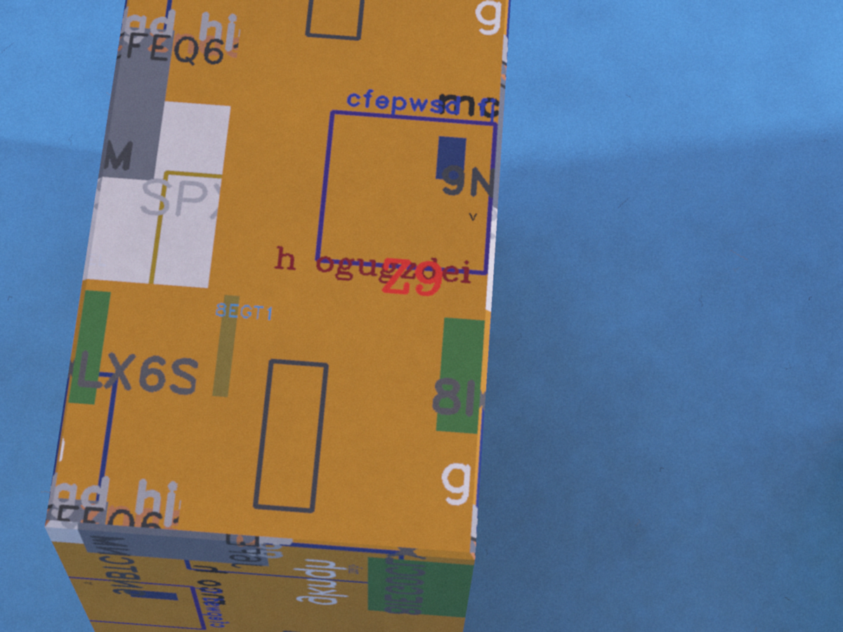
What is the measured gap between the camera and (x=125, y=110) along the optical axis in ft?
1.022

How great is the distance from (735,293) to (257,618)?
0.795 feet

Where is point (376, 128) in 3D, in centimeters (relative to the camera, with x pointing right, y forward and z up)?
(-0.7, 31.1, 2.9)

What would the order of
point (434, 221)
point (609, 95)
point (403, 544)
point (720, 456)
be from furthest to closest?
point (609, 95)
point (720, 456)
point (434, 221)
point (403, 544)

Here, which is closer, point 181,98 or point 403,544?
point 403,544

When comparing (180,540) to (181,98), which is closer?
(180,540)

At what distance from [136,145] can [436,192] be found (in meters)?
0.046

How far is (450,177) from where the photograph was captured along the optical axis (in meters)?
0.308

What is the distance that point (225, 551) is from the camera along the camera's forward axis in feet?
0.953

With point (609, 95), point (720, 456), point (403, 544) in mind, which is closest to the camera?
point (403, 544)

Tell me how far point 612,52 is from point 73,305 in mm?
162

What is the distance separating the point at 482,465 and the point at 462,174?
0.695ft

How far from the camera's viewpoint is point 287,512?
28.7cm

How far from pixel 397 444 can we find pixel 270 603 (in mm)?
40

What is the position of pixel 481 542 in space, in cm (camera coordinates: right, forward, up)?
(1.5, 50.4, -5.6)

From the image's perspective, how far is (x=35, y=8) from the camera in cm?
56.2

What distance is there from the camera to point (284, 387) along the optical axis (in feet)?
0.965

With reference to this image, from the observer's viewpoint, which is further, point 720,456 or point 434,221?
point 720,456

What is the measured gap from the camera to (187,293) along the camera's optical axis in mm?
300

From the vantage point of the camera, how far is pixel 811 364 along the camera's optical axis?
0.525 metres

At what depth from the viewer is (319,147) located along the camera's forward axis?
0.310 metres

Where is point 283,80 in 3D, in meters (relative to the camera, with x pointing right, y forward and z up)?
(-0.021, 0.314, 0.036)

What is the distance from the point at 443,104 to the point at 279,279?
3.9 centimetres
